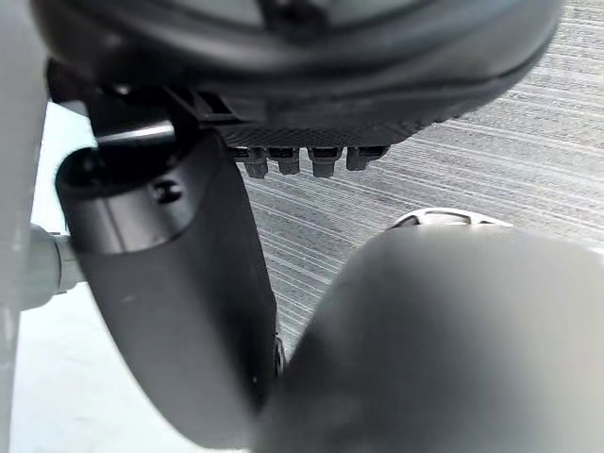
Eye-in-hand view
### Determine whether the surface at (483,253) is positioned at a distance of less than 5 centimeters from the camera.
no

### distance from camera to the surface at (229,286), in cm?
6.3 centimeters

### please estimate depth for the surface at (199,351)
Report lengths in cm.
6.1 centimeters

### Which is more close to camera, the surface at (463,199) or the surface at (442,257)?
the surface at (442,257)

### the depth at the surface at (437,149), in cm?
54.7 centimeters

